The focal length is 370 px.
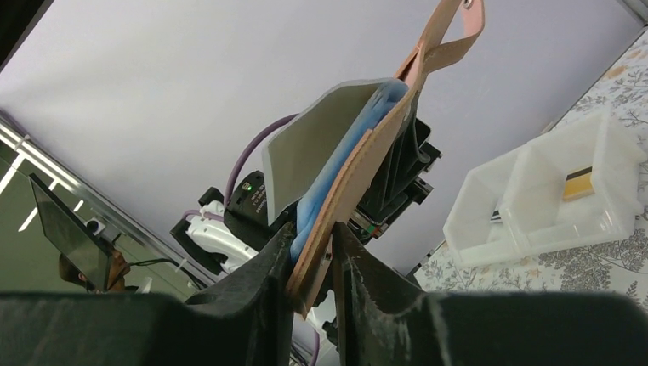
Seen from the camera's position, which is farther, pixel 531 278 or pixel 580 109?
pixel 580 109

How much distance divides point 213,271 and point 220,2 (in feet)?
1.730

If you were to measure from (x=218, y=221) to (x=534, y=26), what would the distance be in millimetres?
719

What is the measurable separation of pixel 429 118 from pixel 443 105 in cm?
3.9

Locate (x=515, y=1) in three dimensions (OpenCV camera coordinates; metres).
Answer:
(0.381, -0.362, 0.735)

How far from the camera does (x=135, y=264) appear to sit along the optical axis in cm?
82.2

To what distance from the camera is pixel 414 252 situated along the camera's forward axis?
83.5cm

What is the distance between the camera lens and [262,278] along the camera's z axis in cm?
8.8

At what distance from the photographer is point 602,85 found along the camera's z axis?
0.654 meters

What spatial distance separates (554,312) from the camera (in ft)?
0.109

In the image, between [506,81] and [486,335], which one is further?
[506,81]

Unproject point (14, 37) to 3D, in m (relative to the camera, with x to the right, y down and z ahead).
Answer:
(-1.656, -0.777, 1.913)

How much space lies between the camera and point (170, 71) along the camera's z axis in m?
0.754

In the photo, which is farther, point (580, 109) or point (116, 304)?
point (580, 109)

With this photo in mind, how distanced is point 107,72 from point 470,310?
0.890 metres

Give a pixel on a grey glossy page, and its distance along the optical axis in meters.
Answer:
(313, 143), 0.162 meters

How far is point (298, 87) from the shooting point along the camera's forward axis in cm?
76.2

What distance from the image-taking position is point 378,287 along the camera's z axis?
83 mm
